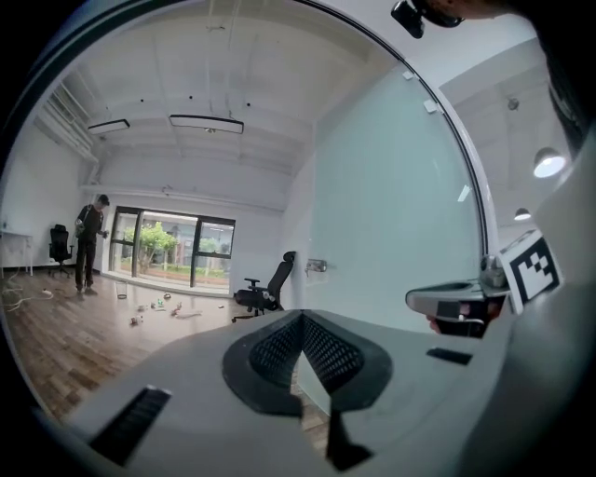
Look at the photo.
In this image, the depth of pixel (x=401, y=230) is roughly 50.4 cm.
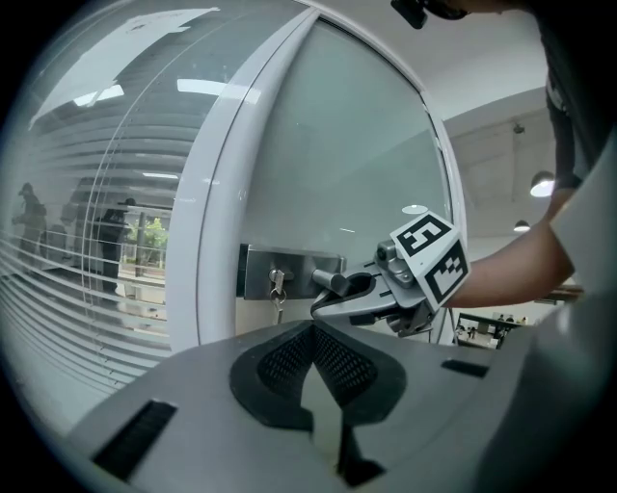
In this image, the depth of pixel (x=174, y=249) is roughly 11.0 cm.
